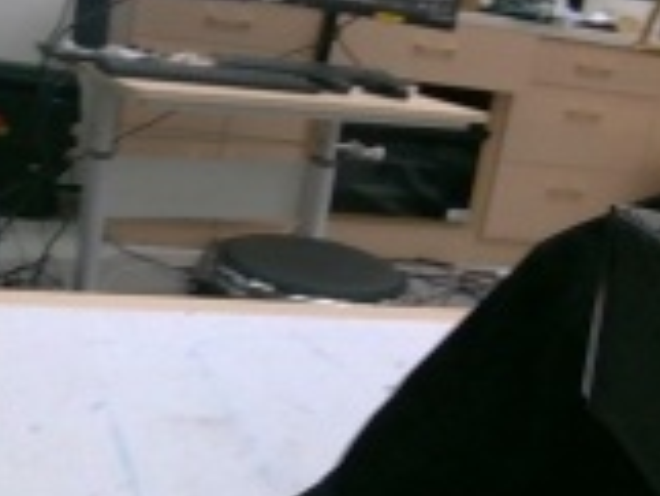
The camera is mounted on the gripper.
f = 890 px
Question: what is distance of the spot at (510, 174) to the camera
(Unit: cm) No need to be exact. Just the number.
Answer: 313

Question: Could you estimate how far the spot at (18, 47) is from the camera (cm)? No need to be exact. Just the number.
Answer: 294

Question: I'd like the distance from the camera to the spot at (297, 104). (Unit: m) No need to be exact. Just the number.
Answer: 1.64

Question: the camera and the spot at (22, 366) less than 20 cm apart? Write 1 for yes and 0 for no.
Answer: 0

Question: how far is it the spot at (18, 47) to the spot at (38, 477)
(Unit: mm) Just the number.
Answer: 2903

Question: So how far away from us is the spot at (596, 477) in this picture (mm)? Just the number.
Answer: 188

